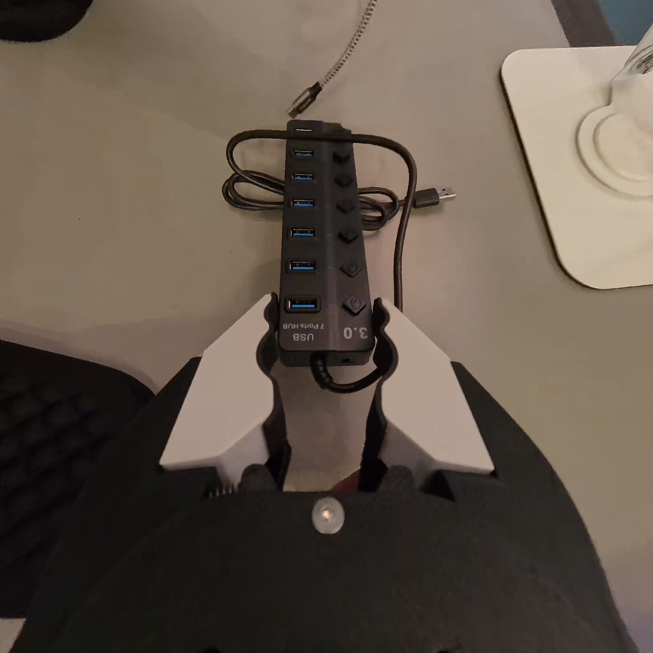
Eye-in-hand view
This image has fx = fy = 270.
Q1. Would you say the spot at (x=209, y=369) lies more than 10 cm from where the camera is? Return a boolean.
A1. false

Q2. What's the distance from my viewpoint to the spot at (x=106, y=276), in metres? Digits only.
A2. 0.191

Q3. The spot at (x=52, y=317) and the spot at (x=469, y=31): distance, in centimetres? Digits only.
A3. 42.0

